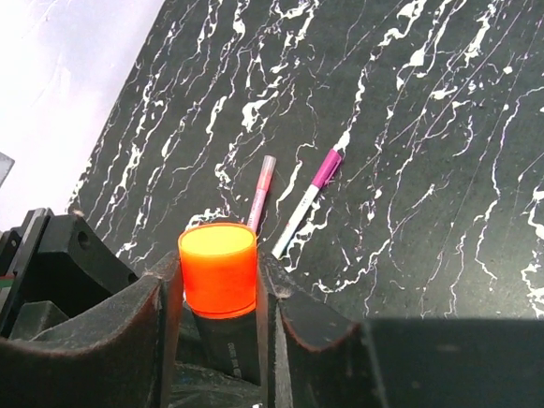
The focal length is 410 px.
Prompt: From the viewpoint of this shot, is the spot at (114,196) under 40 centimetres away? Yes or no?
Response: no

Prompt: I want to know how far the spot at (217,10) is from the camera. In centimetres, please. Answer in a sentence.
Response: Its depth is about 57.3 centimetres.

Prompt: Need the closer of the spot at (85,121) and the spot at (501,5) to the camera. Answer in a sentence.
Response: It looks like the spot at (501,5) is nearer.

